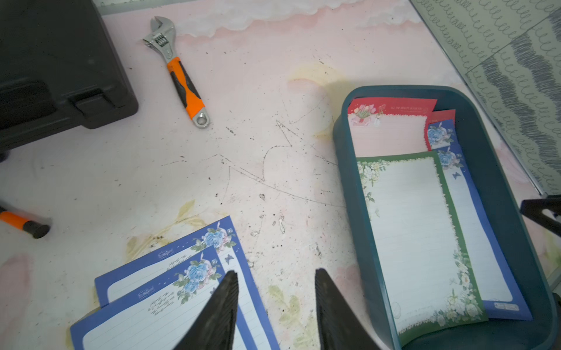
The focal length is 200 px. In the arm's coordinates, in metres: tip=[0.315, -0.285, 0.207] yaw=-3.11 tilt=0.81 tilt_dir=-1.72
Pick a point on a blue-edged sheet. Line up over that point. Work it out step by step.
Blue-edged sheet: at (217, 236)
Going straight down, the gripper lands at: (252, 255)
Gap right in the picture ≈ -0.047 m
Gap up in the picture ≈ 0.024 m
Picture right, in the arm's axes = (cos(yaw), sin(yaw)) = (cos(-3.11), sin(-3.11)) = (-1.000, -0.032)
Picture up, in the arm's axes = (-sin(yaw), cos(yaw)) = (0.032, -1.000)
Move = gap right · picture right + gap up · picture up = -0.047 · (-1.000, -0.032) + 0.024 · (0.032, -1.000) = (0.048, -0.022) m
New position = tip + move = (0.315, -0.285) + (0.048, -0.022) = (0.363, -0.307) m
Length of the move = √(0.048² + (-0.022)²) = 0.053 m
Lined up before moving (within 0.02 m)? 0.053 ≥ 0.02, so no
